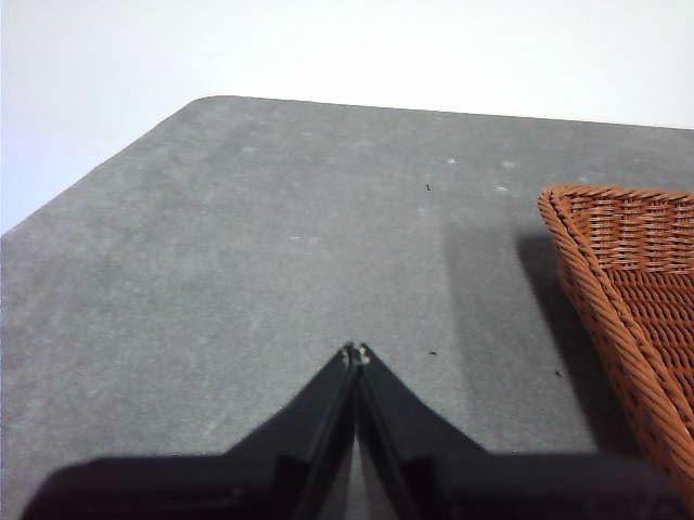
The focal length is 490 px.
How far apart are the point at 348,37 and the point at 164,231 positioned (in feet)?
1.351

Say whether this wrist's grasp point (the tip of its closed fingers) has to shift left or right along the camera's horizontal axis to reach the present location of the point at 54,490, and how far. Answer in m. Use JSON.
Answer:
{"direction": "left", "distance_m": 0.033}

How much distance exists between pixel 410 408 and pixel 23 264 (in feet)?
1.198

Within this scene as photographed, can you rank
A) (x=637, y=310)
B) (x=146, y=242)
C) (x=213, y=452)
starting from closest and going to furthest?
(x=213, y=452) < (x=637, y=310) < (x=146, y=242)

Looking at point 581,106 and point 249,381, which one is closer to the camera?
point 249,381

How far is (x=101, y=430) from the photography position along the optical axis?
24.6 centimetres

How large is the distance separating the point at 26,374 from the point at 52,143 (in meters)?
0.631

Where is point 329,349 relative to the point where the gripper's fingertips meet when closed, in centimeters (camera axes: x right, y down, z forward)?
(-1.7, 2.5, 17.8)

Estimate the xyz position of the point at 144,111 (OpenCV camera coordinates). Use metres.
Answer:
(-0.315, -0.225, 0.741)

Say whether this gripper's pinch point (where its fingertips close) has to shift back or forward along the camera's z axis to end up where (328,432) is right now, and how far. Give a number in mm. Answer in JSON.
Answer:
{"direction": "back", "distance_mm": 37}

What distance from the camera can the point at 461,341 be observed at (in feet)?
1.026

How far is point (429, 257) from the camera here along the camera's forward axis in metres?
0.392

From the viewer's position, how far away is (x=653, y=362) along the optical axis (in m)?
0.212

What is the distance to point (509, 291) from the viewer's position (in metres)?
0.359

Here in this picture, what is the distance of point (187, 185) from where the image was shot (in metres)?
0.478

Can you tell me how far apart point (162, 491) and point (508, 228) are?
1.373 feet

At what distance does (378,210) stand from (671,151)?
16.50 inches

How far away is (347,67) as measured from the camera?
2.265 feet

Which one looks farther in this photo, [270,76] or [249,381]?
[270,76]

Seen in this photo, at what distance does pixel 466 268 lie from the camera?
1.255 feet

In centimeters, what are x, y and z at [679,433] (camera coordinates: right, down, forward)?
(12.2, 6.6, 18.6)

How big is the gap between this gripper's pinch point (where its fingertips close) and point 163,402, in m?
0.179

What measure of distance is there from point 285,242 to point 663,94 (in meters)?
0.596

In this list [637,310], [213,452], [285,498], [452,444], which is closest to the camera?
[285,498]

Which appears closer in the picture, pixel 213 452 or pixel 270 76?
pixel 213 452

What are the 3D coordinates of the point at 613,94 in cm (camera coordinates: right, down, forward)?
(35.7, -23.0, 68.5)

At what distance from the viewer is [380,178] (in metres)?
0.513
